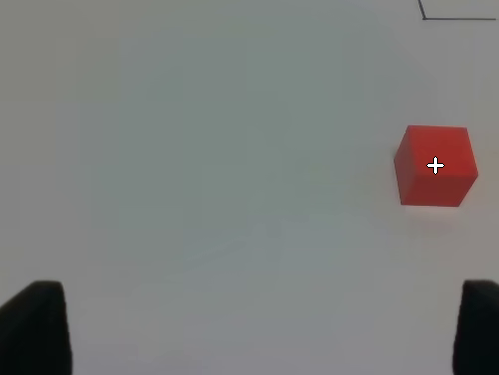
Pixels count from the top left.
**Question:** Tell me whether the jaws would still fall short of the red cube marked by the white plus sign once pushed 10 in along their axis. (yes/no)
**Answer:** no

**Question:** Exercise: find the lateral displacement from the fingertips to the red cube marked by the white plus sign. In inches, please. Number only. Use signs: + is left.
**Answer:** -4.4

